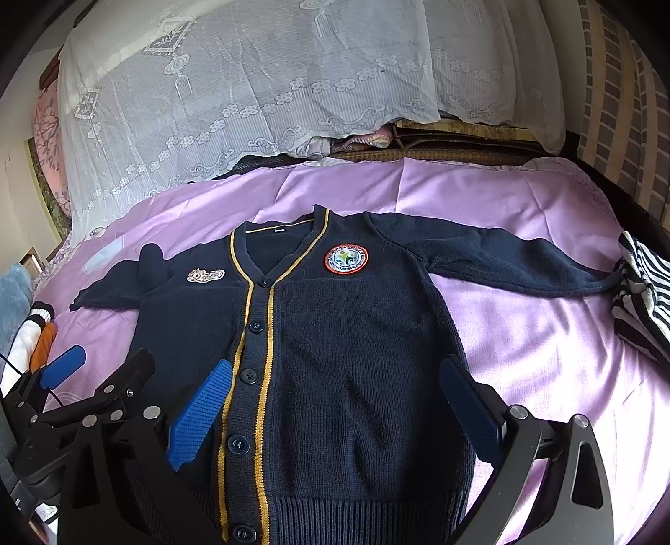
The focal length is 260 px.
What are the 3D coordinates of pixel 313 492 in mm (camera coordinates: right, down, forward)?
(-14, 126, 117)

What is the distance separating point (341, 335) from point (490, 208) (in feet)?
1.041

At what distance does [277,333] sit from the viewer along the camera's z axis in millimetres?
223

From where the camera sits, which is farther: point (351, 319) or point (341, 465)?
point (351, 319)

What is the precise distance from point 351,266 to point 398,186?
215mm

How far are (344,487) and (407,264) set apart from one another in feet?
0.699

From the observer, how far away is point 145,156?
61.6 centimetres

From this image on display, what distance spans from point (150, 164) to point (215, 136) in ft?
0.911

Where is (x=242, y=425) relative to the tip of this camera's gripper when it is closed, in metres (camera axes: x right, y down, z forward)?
(-0.065, 0.058, 0.016)

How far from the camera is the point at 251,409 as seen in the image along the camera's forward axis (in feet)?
0.511

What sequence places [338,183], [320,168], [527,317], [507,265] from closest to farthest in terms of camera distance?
[527,317]
[507,265]
[338,183]
[320,168]

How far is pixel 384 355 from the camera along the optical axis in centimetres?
19.6

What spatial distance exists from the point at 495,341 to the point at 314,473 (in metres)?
0.175

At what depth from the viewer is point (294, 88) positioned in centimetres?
51.8

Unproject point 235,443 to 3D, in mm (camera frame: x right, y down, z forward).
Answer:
(-66, 104, 135)

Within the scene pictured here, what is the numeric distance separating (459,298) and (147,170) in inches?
38.59

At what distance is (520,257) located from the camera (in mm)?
258

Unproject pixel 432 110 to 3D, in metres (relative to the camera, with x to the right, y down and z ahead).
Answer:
(0.224, -0.409, 0.474)

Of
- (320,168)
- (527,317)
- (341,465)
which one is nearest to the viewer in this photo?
(341,465)

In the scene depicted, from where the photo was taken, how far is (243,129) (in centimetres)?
60.9

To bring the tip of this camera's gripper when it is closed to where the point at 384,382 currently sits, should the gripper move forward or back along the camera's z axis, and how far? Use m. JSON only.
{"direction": "forward", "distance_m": 0.047}

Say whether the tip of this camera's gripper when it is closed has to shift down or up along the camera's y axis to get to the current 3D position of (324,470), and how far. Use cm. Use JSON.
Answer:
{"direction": "down", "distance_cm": 7.8}

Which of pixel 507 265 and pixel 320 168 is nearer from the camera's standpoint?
pixel 507 265

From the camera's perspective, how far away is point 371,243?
0.315 m

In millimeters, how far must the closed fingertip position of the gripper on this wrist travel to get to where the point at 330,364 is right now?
69

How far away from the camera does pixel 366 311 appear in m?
0.230

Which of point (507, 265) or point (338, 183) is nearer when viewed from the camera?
point (507, 265)
